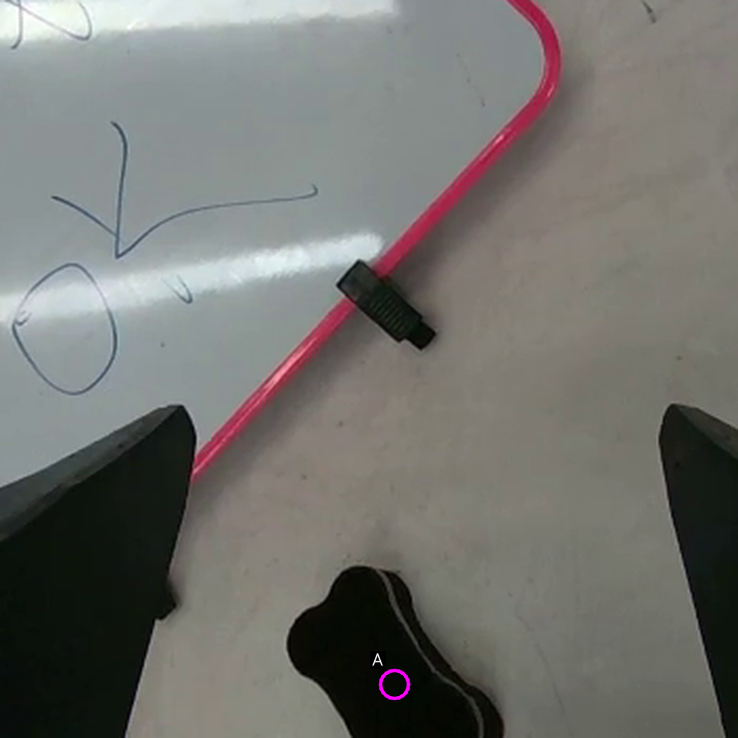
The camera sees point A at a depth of ten inches.
